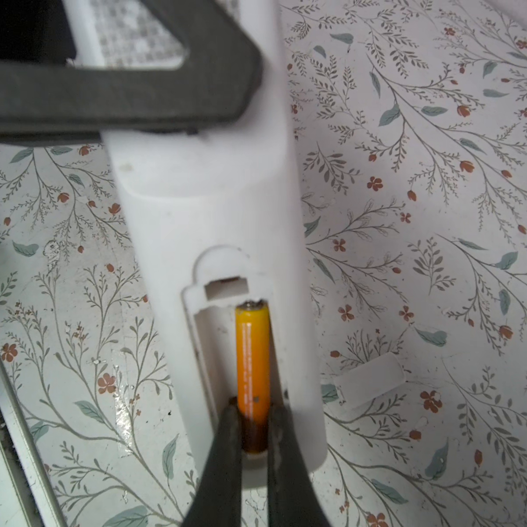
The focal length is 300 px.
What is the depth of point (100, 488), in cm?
22.5
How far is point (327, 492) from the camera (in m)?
0.23
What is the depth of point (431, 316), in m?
0.27
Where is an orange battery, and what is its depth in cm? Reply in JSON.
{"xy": [251, 313], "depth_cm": 8.3}
